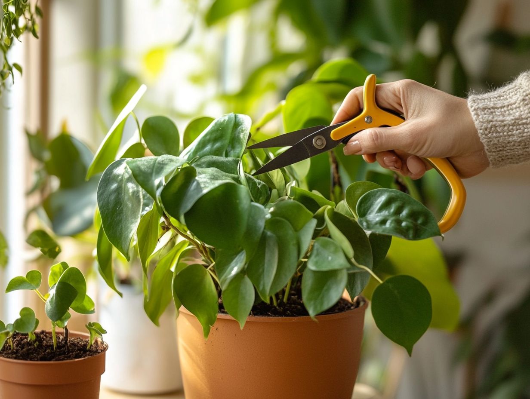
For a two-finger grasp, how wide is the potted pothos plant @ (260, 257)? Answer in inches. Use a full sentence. The real-world width of the potted pothos plant @ (260, 257) is close to 11.8 inches.
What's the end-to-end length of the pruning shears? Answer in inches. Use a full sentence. Taking its longest dimension, the pruning shears measures about 7.6 inches.
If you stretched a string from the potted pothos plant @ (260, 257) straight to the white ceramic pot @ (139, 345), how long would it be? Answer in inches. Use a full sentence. distance from the potted pothos plant @ (260, 257) to the white ceramic pot @ (139, 345) is roughly 12.2 inches
